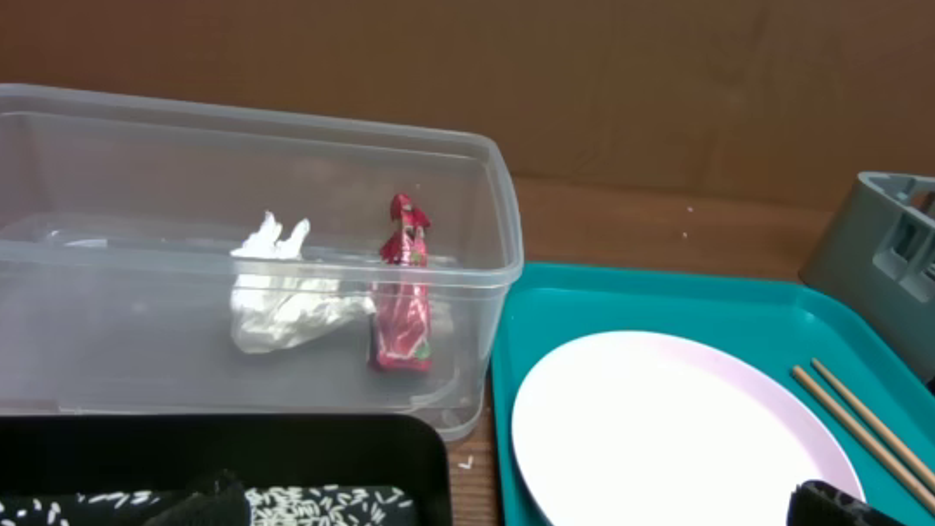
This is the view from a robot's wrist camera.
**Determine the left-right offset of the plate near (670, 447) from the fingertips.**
8.5 centimetres to the right

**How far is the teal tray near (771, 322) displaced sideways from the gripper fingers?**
19.9 centimetres to the right

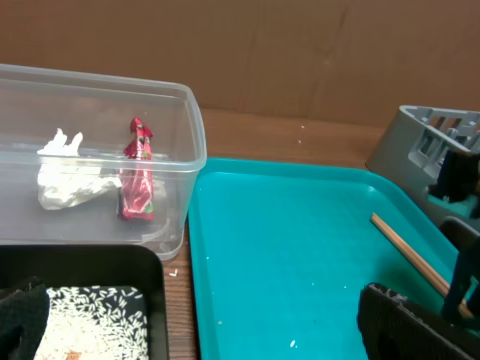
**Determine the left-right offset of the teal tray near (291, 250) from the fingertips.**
9.1 centimetres to the right

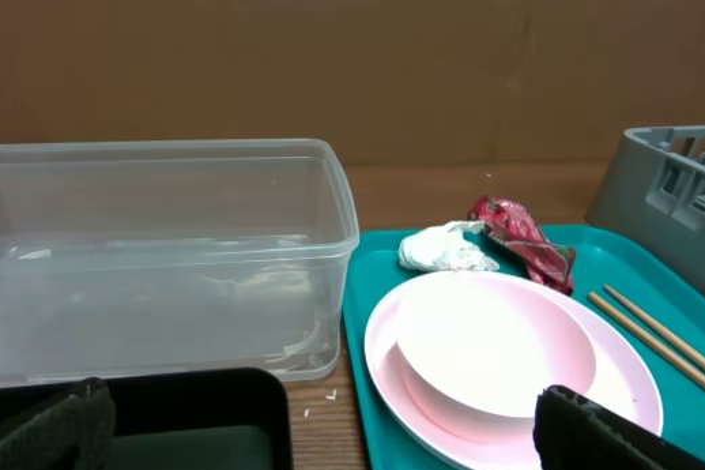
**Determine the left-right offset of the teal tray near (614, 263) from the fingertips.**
28.0 centimetres to the right

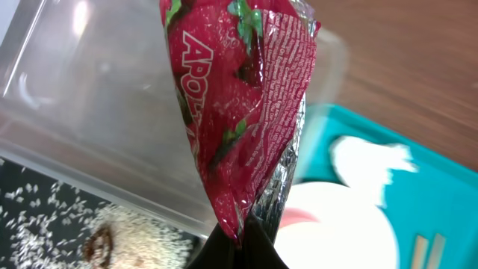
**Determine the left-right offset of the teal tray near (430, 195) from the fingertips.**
24.3 centimetres to the right

